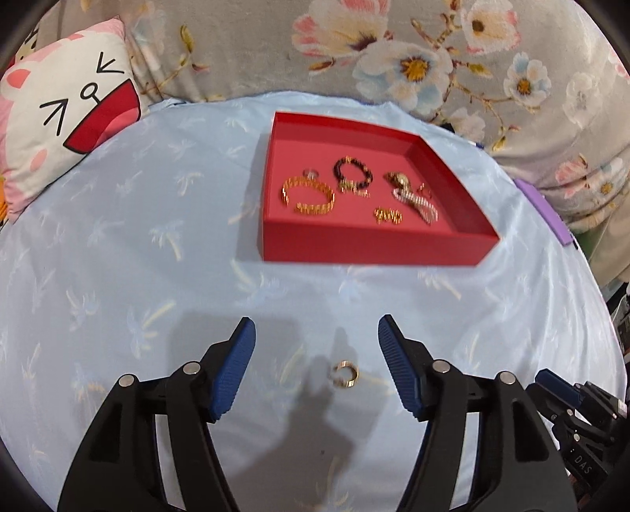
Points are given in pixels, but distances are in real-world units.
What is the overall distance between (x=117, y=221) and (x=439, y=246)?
328 millimetres

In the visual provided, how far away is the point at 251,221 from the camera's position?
0.744ft

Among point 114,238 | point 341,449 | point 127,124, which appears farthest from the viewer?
point 127,124

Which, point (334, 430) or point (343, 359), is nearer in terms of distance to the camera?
point (334, 430)

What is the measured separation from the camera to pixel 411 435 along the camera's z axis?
12.4cm

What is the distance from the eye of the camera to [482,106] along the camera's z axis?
40.9 centimetres

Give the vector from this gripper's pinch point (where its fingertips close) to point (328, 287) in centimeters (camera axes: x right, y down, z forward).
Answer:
(1.1, -0.9, 6.4)

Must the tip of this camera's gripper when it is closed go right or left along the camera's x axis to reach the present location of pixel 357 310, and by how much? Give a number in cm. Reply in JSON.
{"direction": "right", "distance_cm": 3.3}

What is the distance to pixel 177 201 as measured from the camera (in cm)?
22.8

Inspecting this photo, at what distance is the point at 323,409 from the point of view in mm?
132

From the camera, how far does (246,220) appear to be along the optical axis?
0.742ft

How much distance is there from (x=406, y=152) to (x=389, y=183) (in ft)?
0.376

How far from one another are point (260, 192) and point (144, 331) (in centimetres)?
18.4

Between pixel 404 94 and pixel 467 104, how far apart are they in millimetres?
171

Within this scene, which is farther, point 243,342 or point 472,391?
point 243,342

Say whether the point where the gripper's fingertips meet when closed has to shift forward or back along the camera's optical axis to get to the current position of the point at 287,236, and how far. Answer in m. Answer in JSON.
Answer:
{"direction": "forward", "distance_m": 0.045}

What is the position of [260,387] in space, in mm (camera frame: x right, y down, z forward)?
(-35, 84, 135)

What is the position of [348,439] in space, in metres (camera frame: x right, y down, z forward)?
(0.021, 0.117, 0.120)

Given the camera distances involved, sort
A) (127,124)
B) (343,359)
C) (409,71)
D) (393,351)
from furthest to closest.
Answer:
(409,71) → (127,124) → (343,359) → (393,351)

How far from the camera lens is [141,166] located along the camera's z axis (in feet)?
0.854

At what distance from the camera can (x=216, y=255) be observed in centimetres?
19.4

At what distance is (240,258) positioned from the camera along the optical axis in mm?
197

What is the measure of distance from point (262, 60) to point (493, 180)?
0.559m

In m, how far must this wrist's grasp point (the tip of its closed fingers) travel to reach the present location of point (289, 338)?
0.042

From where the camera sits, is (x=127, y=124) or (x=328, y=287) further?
(x=127, y=124)

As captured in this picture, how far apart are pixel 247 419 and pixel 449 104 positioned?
0.673 m

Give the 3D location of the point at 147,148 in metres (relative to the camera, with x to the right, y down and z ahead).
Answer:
(-0.261, -0.167, 0.283)
